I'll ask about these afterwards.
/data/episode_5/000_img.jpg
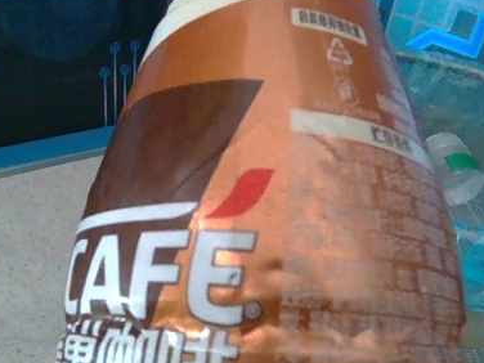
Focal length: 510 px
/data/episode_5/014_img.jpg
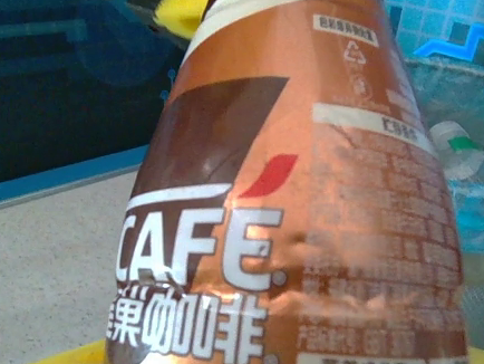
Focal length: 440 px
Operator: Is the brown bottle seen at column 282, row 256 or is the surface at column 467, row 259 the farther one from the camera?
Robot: the surface at column 467, row 259
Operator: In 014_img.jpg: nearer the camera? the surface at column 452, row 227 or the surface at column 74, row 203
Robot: the surface at column 452, row 227
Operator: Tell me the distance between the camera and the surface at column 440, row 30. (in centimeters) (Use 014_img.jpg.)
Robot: around 63 cm
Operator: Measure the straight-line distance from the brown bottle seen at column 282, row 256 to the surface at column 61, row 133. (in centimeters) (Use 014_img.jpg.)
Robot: around 81 cm
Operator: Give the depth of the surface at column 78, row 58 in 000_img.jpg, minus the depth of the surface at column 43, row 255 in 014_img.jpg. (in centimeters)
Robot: 21 cm
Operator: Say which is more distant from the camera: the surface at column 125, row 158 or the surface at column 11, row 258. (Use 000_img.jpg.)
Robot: the surface at column 11, row 258
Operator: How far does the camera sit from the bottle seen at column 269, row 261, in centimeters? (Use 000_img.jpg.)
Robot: around 5 cm
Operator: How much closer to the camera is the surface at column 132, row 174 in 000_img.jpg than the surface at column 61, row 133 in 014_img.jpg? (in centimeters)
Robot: 72 cm
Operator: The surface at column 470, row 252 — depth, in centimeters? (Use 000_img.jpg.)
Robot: around 20 cm
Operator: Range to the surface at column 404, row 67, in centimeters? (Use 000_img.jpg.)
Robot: around 41 cm
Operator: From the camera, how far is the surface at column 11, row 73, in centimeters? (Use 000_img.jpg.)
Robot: around 73 cm
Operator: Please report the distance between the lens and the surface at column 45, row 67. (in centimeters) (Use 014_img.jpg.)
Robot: around 72 cm
